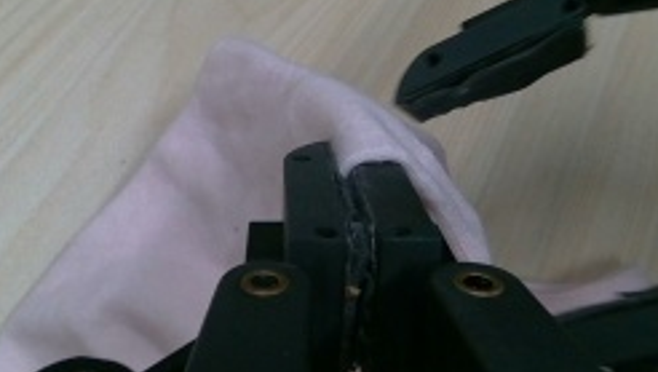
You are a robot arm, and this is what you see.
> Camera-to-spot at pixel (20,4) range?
~19.7 cm
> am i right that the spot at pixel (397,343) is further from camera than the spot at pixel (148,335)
no
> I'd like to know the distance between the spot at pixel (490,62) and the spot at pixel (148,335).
~11.4 cm
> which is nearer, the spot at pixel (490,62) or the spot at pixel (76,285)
the spot at pixel (490,62)
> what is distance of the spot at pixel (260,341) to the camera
~6.1 cm
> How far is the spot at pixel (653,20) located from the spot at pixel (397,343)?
~25.0 cm
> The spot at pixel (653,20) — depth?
~26.8 cm
